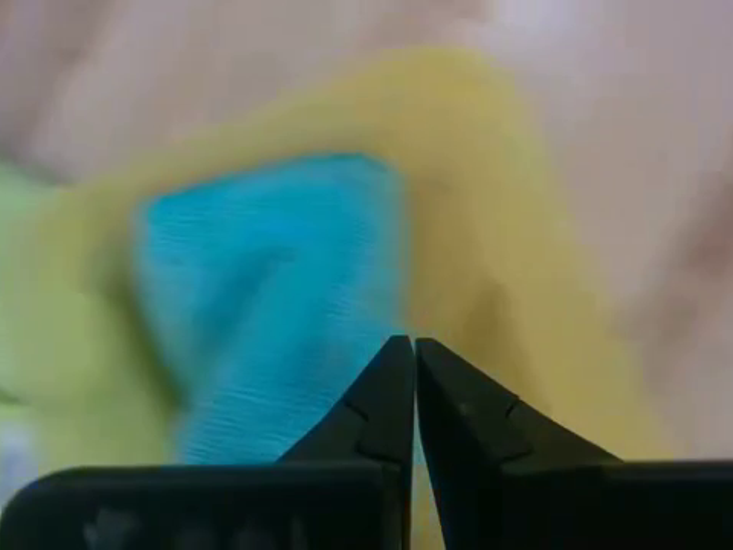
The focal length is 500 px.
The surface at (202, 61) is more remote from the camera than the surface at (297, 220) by 30 mm.
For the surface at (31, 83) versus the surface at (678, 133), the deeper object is the surface at (31, 83).
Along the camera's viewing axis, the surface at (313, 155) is 182 mm out.
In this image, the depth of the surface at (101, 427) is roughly 179 mm.
